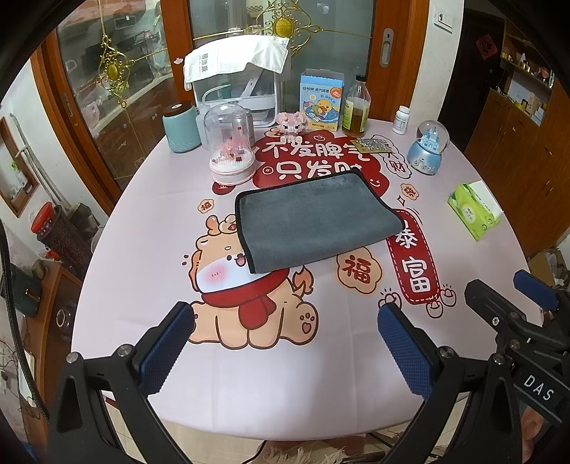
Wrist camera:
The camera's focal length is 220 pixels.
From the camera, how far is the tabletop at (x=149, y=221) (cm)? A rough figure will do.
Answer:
42
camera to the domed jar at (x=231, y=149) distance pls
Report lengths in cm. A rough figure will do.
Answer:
43
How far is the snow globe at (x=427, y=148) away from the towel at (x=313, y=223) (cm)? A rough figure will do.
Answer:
40
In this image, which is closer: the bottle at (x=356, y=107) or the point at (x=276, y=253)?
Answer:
point at (x=276, y=253)
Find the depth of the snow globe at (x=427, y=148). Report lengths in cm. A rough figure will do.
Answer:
45
